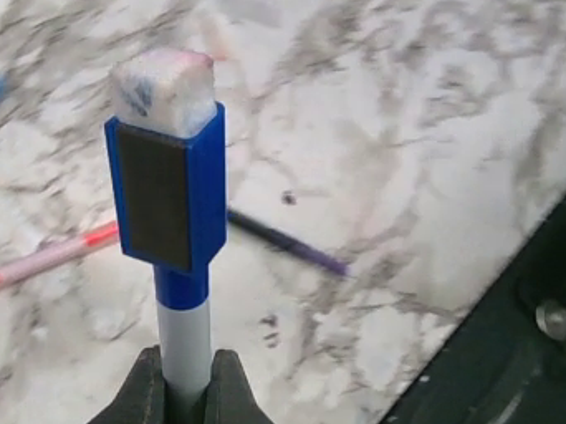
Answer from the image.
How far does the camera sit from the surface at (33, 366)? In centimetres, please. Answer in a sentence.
Judging by eye, the surface at (33, 366) is 31.9 centimetres from the camera.

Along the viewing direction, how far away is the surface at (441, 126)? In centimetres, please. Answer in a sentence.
The surface at (441, 126) lies at roughly 48.5 centimetres from the camera.

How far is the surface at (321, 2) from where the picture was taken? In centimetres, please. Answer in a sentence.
Looking through the camera, the surface at (321, 2) is about 46.8 centimetres away.

